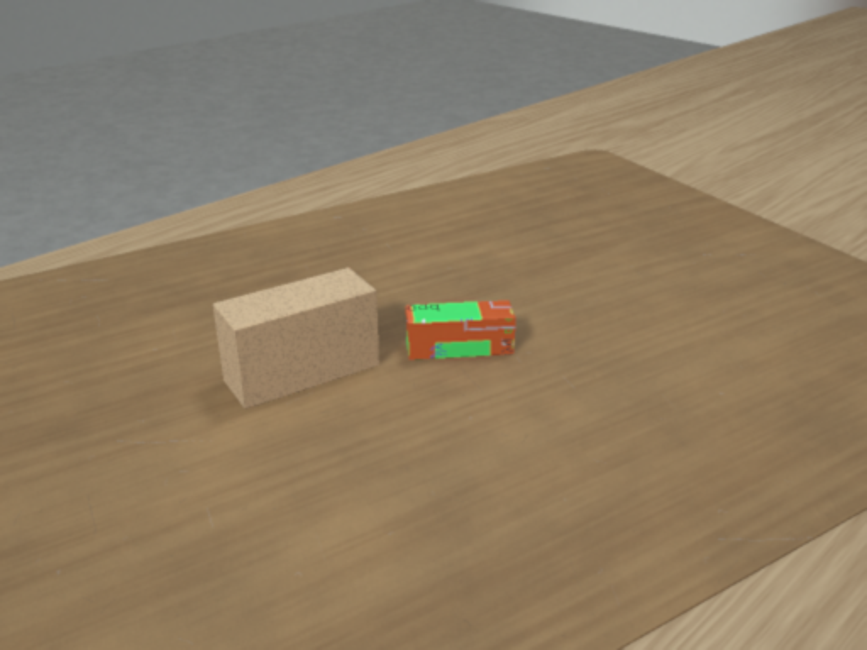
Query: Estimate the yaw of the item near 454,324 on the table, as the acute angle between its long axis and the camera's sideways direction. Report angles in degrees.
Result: ~6 deg
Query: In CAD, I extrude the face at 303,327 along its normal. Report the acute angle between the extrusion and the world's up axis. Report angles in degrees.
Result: ~90 deg
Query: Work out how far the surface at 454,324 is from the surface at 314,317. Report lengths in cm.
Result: ~7.5 cm
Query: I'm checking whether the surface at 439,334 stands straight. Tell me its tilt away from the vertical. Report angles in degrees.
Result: ~0 deg
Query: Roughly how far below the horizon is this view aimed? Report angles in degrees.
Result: ~30 deg
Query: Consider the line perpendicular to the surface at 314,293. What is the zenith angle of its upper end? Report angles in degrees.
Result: ~0 deg
